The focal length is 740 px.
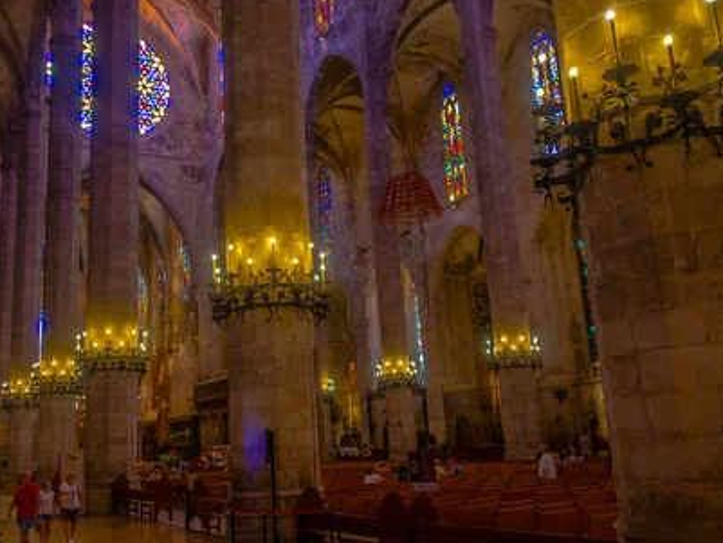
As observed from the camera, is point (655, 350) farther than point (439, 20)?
No

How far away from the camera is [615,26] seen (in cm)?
578

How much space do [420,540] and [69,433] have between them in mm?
15720

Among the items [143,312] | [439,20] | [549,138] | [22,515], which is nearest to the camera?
[549,138]

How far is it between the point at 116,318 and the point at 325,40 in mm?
17297

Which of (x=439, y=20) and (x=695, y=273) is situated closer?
(x=695, y=273)

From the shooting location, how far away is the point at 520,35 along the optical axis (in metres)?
30.6

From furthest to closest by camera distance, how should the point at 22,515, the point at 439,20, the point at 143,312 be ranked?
the point at 143,312 → the point at 439,20 → the point at 22,515

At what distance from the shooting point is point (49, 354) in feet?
68.0

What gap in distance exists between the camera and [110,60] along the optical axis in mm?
18716

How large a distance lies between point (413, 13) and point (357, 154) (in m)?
11.6

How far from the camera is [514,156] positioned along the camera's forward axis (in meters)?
30.4

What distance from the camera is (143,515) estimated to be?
1649 centimetres

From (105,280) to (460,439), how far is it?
19.5 m

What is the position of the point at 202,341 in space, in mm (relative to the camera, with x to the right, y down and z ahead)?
(-8232, 3648, 37844)

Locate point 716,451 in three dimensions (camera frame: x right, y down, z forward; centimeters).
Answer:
(229, 117, 504)

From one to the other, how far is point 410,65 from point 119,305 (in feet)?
67.5

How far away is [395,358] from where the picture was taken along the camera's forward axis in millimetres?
24993

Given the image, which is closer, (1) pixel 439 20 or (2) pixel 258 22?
(2) pixel 258 22

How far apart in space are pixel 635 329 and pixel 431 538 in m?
3.73

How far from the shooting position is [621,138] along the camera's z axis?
18.1 ft

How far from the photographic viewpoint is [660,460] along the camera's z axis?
5201mm

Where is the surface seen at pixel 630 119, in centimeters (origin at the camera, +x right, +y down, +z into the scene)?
(193, -110, 557)
